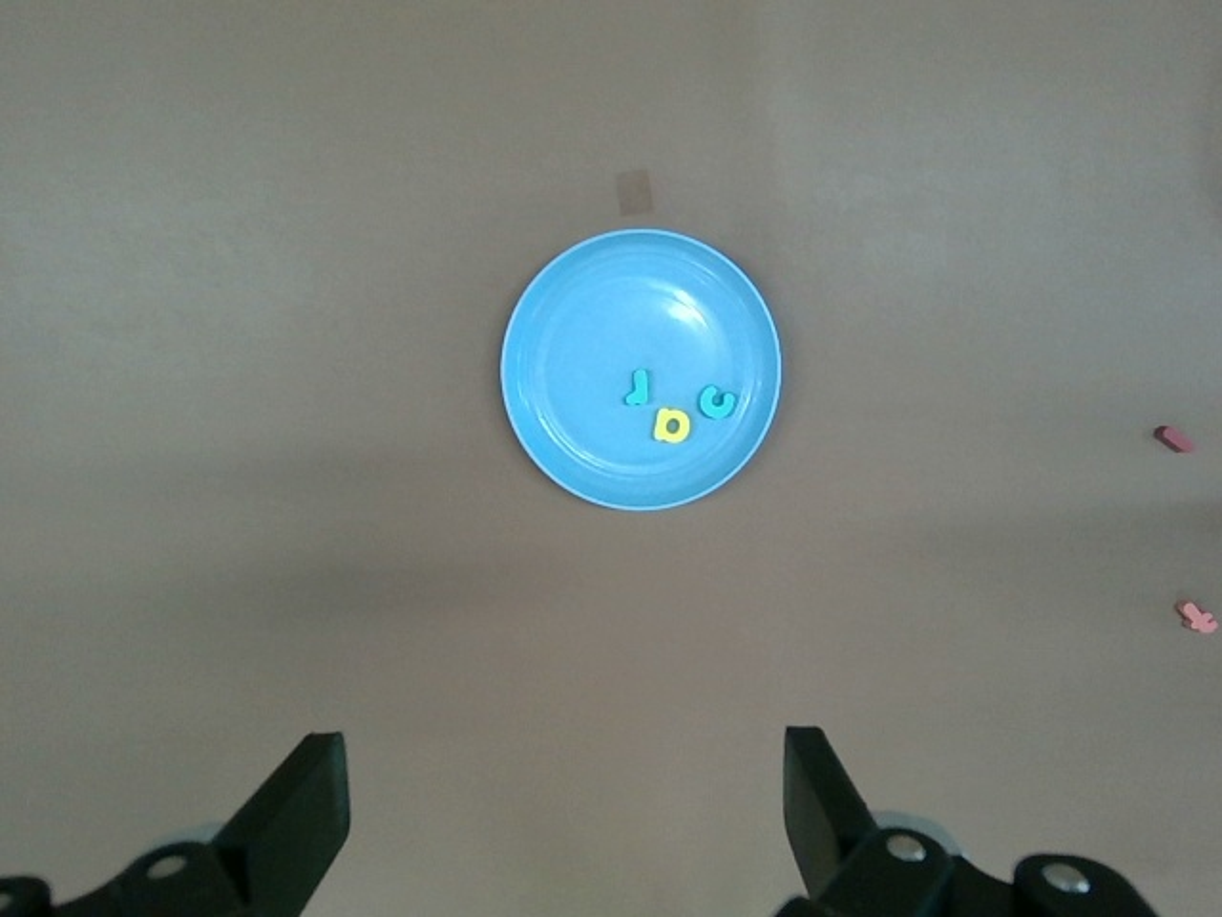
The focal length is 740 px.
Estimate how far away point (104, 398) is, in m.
0.542
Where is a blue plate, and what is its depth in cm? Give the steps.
Position in the image: (642, 352)
Endpoints: (641, 230), (641, 509)
Span in the image = 509 - 230 = 279 px
Physical span ≈ 19.7 cm
Depth = focal length · physical span / span in the image = 740 · 19.7 / 279 = 52.3 cm
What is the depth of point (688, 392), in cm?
54.4
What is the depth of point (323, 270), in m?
0.528
